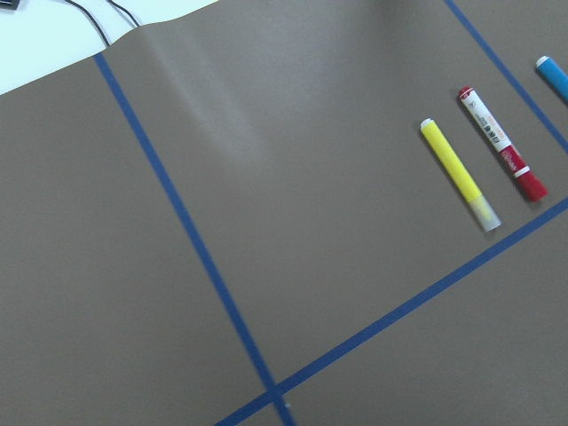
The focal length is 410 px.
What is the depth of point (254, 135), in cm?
44.0
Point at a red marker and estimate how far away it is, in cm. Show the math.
Location: (521, 172)
Edge pixels: (461, 90), (540, 198)
Size in pixels = sqrt((540 - 461)^2 + (198 - 90)^2) = 134 px
Actual size: about 14.5 cm
Depth = focal length * actual size / size in pixels = 410 * 14.5 / 134 = 44.4 cm
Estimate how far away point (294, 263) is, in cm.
40.7
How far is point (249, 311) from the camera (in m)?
0.392
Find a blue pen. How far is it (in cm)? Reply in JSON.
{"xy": [547, 67], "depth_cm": 47.8}
